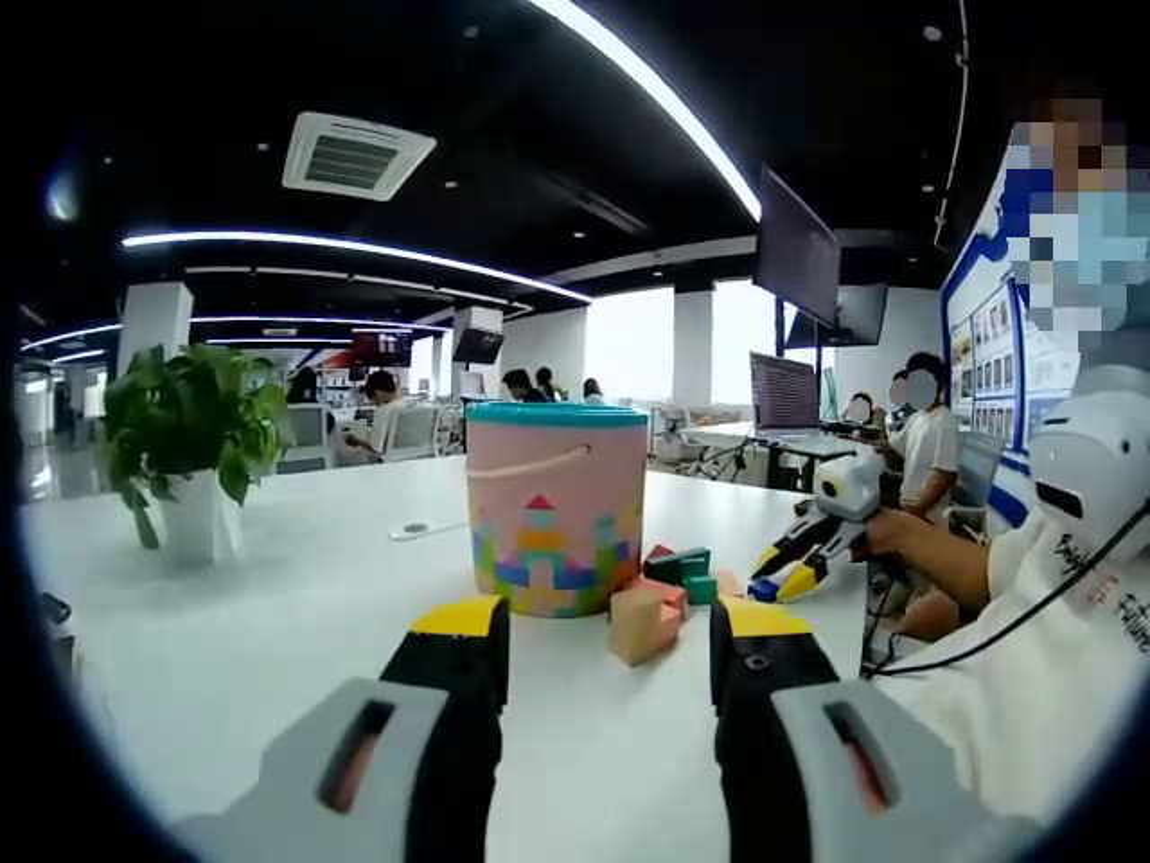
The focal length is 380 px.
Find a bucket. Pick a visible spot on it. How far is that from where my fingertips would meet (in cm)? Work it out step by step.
Where the fingertips would meet: pixel (592, 582), depth: about 12.4 cm
Bucket: pixel (557, 471), depth: about 32.5 cm
Ahead = object depth - fingertip depth = 32.5 - 12.4 = 20.1 cm
Right of the fingertips: about -3.4 cm
Down from the fingertips: about -2.0 cm
Straight-line distance = sqrt(ahead^2 + right^2 + down^2) = sqrt(20.1^2 + (-3.4)^2 + (-2.0)^2) = 20.5 cm
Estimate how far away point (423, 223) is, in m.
3.358
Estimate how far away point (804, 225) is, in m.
0.904
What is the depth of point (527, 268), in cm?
507.3
